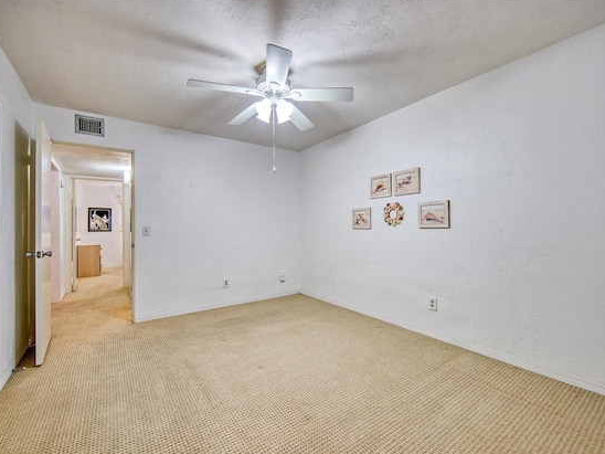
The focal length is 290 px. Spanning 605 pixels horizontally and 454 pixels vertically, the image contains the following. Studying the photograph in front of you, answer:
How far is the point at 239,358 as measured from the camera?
2400mm

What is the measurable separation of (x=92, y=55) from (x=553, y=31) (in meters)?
3.11

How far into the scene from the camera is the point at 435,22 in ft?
5.82

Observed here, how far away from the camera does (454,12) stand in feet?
5.56

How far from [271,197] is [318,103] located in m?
1.82

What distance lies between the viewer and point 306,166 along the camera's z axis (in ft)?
14.9

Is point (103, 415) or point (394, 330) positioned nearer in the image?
point (103, 415)

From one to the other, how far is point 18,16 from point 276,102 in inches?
62.1

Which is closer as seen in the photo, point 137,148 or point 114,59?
point 114,59

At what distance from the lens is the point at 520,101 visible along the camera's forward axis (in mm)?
2195

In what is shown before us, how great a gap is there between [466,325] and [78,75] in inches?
150

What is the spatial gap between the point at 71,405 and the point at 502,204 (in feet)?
10.8

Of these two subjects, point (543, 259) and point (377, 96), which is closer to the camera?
point (543, 259)

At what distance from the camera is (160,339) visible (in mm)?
2804

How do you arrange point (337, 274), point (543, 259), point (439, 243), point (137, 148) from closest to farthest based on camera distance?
point (543, 259) < point (439, 243) < point (137, 148) < point (337, 274)

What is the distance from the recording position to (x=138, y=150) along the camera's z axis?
3.35 meters

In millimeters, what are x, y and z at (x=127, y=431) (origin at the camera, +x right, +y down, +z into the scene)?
(-926, 1082, 1529)

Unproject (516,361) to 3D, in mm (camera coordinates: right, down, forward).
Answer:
(1634, 1031, 2212)

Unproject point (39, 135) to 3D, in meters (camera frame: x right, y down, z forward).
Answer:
(-2.05, -0.71, 2.27)

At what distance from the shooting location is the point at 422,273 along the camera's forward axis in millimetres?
2893

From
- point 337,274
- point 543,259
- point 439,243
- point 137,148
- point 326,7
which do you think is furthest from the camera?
point 337,274

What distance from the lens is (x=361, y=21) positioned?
1.76m

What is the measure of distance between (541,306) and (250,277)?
324 cm
